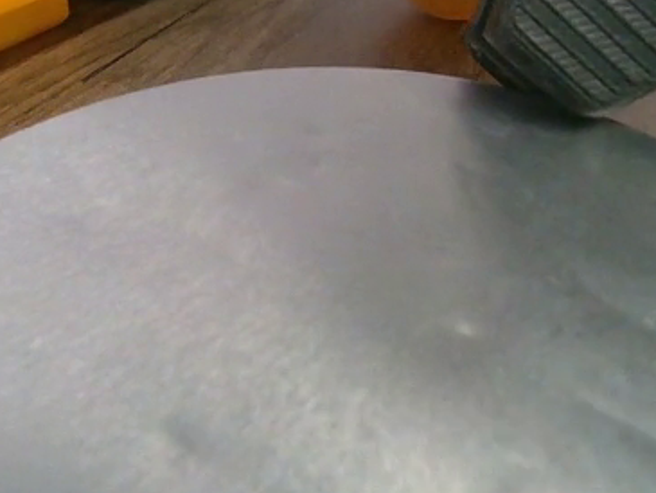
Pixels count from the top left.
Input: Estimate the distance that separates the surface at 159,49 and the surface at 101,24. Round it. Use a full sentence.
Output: The surface at 159,49 and the surface at 101,24 are 3 centimeters apart.
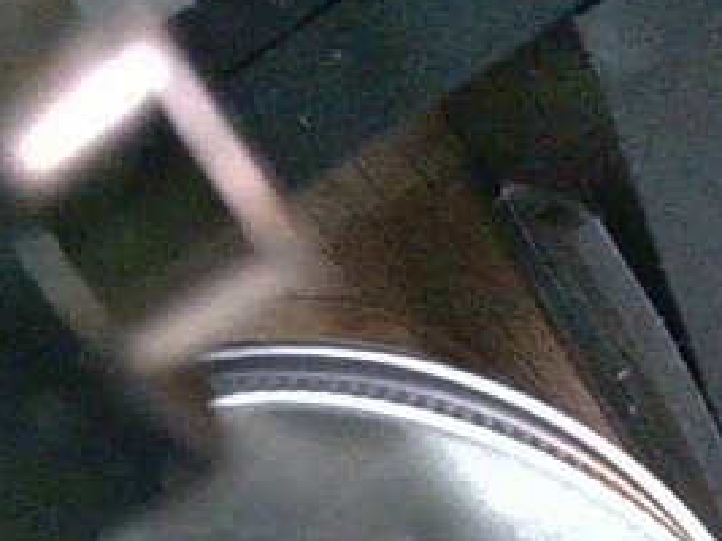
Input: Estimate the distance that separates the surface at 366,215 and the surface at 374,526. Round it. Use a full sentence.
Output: The surface at 366,215 and the surface at 374,526 are 7 centimeters apart.
